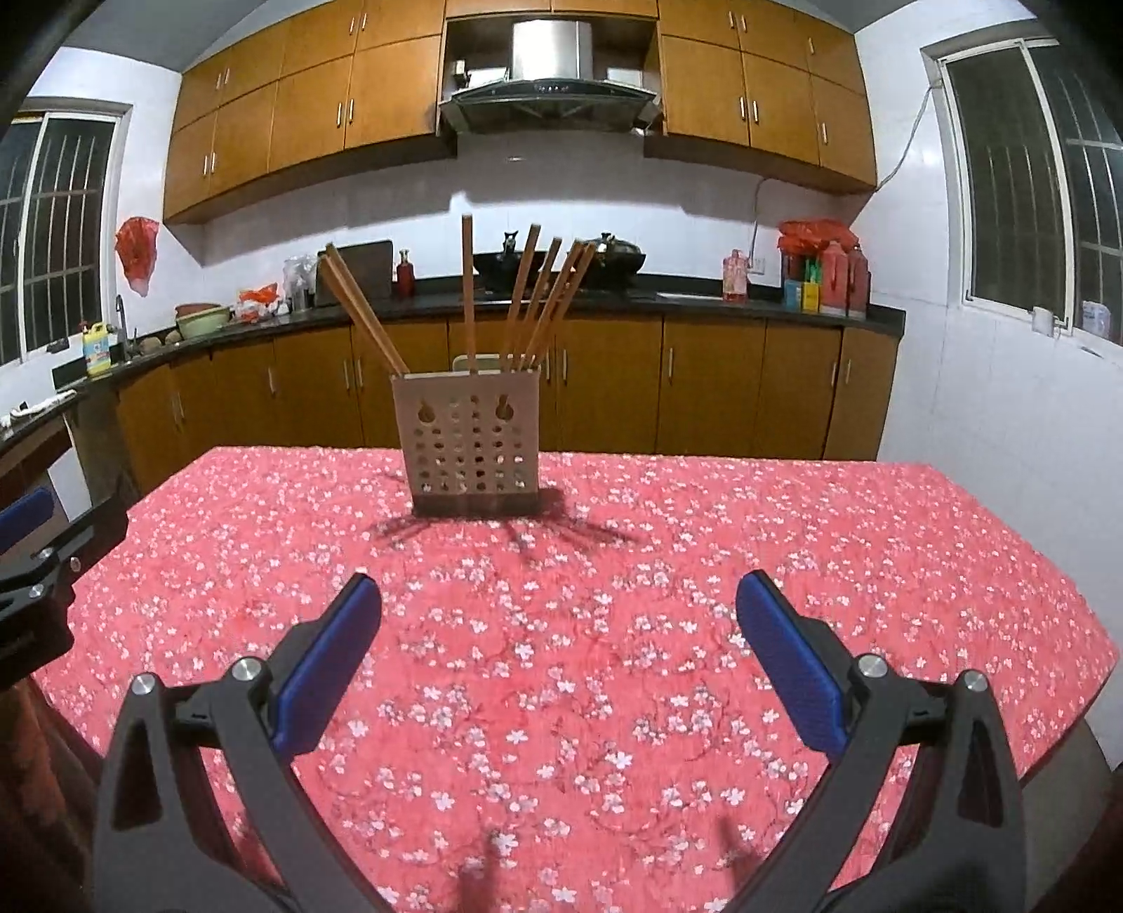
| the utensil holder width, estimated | 13 cm. |
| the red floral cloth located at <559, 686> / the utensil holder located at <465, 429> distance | 23 cm. |
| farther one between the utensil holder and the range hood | The range hood. |
